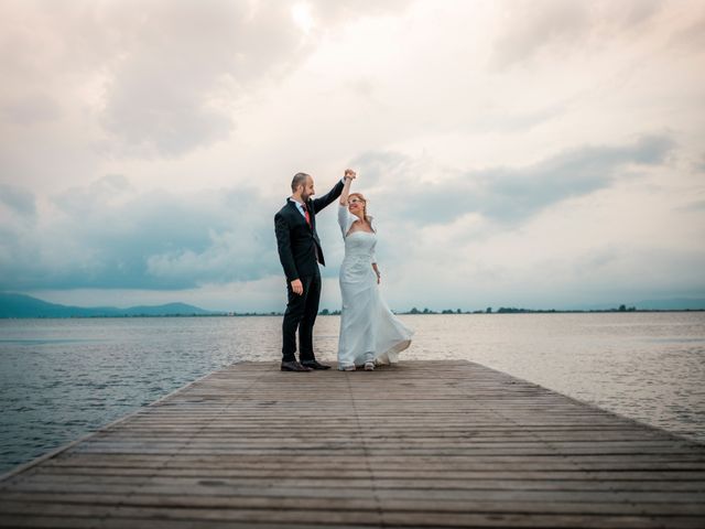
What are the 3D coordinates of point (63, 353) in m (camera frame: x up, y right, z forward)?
(-6.88, -22.44, 40.00)

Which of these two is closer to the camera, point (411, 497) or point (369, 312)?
point (411, 497)

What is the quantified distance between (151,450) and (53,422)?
460 inches

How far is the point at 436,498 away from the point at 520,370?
84.2 feet

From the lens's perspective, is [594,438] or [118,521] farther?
[594,438]

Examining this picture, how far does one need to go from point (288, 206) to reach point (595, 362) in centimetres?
2892

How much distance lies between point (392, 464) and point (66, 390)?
19112 millimetres

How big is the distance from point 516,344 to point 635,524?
50595mm

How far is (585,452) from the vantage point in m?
3.36

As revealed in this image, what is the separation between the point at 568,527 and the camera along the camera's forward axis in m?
2.24

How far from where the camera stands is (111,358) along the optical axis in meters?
33.7

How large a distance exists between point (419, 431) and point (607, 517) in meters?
1.73

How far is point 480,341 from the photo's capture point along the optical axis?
5547 cm

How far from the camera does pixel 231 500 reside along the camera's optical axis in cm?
254

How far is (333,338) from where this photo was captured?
58.9 meters

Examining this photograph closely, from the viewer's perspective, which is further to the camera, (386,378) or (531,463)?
(386,378)

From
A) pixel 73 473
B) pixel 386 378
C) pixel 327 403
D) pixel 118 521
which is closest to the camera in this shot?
pixel 118 521

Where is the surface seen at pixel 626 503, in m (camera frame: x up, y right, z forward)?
(-1.16, 1.33, 2.50)

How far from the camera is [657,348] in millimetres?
41125

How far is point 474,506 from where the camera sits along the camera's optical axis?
8.09 feet

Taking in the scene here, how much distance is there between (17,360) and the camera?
1307 inches

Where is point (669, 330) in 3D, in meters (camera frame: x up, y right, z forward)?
(-10.10, 48.81, 79.44)

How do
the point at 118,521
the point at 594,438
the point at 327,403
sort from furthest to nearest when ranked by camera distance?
the point at 327,403, the point at 594,438, the point at 118,521
